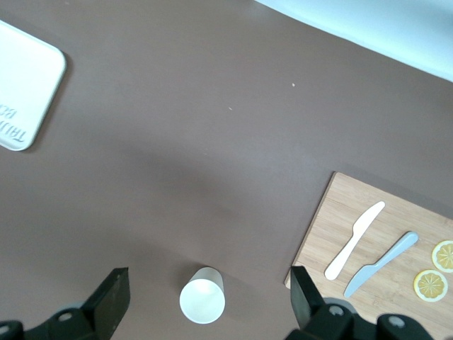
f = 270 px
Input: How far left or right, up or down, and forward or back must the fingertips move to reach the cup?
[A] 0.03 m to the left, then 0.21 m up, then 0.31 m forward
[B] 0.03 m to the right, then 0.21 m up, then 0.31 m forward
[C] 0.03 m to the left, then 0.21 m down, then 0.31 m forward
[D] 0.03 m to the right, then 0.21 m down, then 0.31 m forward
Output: C
